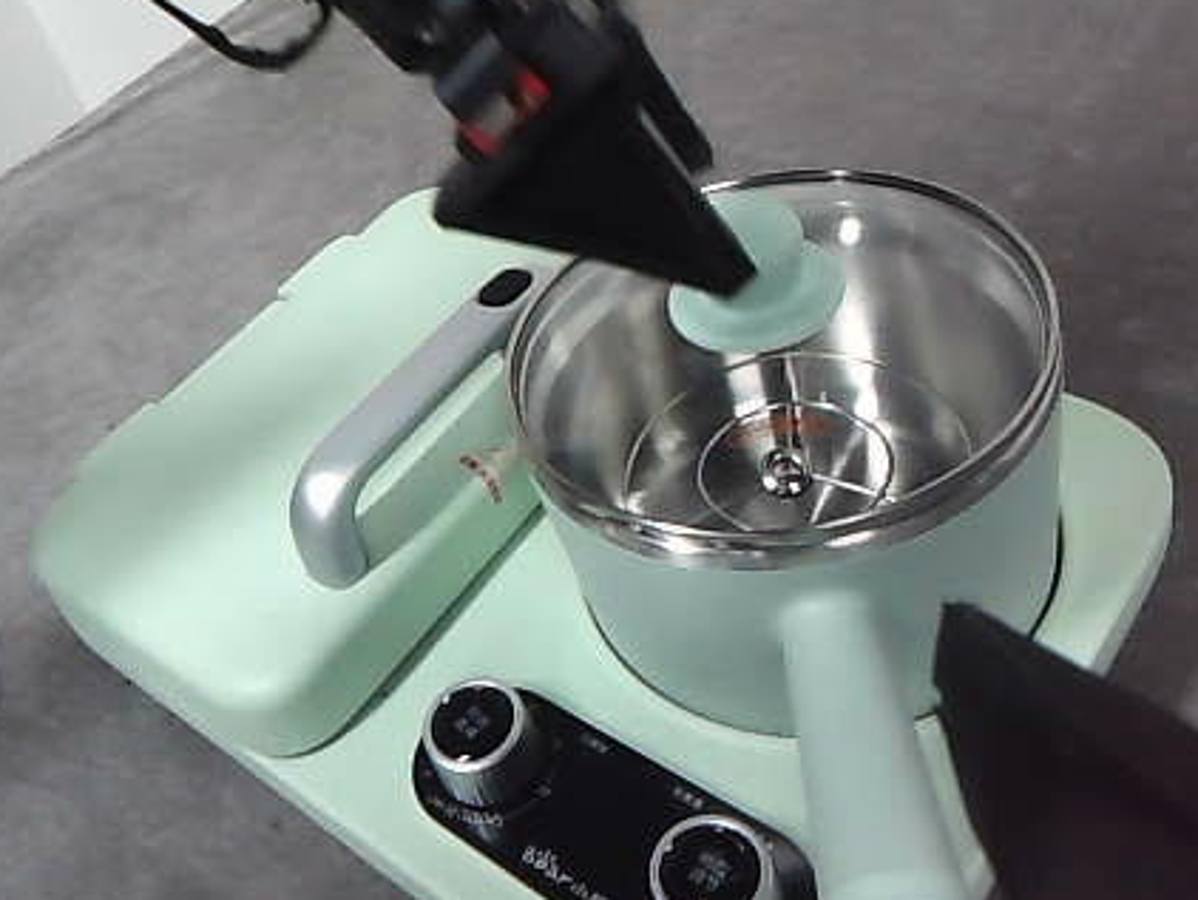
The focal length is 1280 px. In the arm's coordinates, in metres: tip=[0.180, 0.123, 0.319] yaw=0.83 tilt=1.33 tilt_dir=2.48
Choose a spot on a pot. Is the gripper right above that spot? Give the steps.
Pot: pixel (793, 489)
Where the gripper would land: below the picture
Offset right in the picture ~ 0.044 m
Offset up in the picture ~ 0.200 m
Picture right, in the arm's axes = (cos(yaw), sin(yaw)) = (cos(0.83), sin(0.83)) = (0.675, 0.738)
Picture up, in the arm's axes = (-sin(yaw), cos(yaw)) = (-0.738, 0.675)
Move = offset right * picture right + offset up * picture up = 0.044 * (0.675, 0.738) + 0.200 * (-0.738, 0.675) = (-0.118, 0.167) m
New position = tip + move = (0.180, 0.123) + (-0.118, 0.167) = (0.062, 0.290) m
Length of the move = sqrt((-0.118)**2 + 0.167**2) = 0.204 m
Lined up (within 0.02 m)? 0.204 >= 0.02, so no
